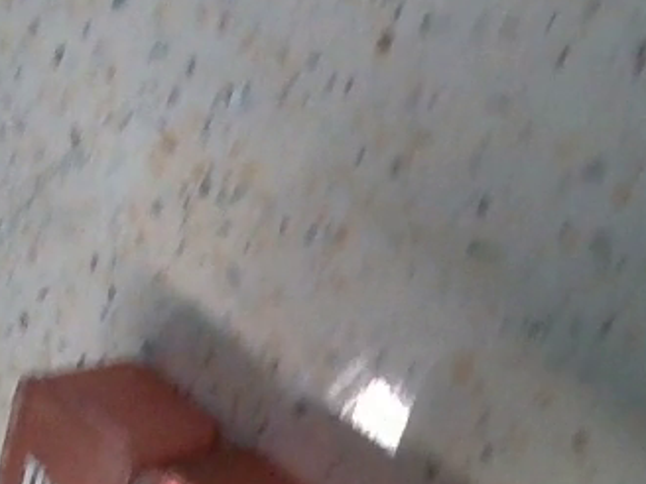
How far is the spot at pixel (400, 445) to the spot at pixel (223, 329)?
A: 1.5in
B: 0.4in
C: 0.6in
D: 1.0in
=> A: 1.5in
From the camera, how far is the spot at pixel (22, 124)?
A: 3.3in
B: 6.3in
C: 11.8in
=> B: 6.3in
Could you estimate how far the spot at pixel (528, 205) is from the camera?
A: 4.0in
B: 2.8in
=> A: 4.0in
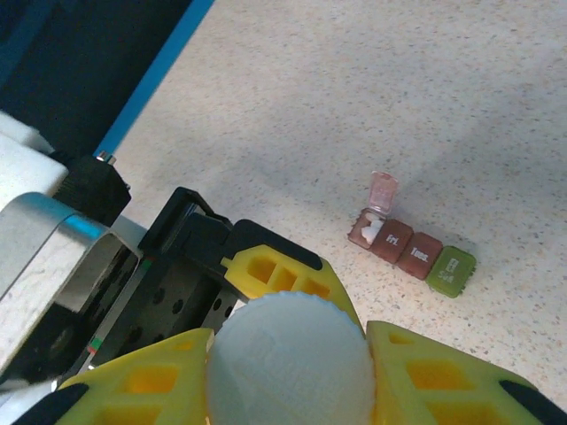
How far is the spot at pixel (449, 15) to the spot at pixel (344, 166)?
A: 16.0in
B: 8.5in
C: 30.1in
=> B: 8.5in
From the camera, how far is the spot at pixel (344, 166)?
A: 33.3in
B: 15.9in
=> B: 15.9in
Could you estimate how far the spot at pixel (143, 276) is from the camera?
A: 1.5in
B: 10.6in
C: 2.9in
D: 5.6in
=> D: 5.6in
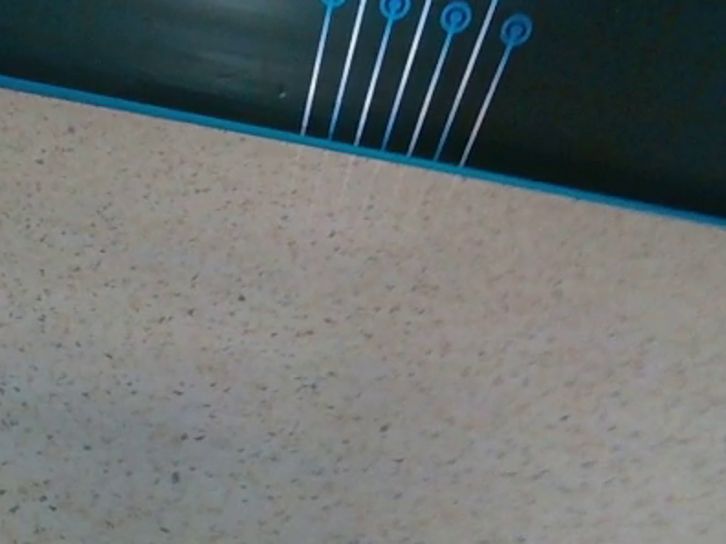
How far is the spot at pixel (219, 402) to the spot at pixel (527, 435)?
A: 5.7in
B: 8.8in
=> A: 5.7in
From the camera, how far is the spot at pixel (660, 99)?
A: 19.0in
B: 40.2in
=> A: 19.0in
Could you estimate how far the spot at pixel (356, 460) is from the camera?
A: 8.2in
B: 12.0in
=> B: 12.0in
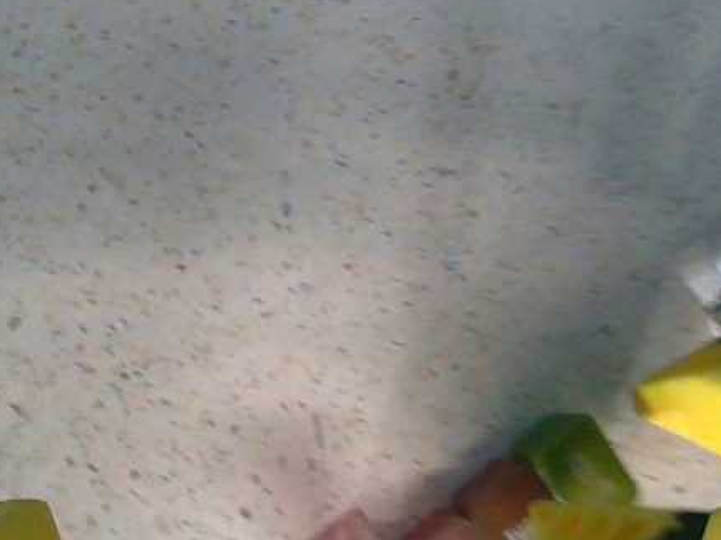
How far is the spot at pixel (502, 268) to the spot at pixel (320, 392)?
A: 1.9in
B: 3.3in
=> B: 3.3in
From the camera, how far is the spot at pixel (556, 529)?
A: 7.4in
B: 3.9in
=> A: 7.4in
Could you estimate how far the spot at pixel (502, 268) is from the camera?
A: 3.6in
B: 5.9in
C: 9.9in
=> C: 9.9in
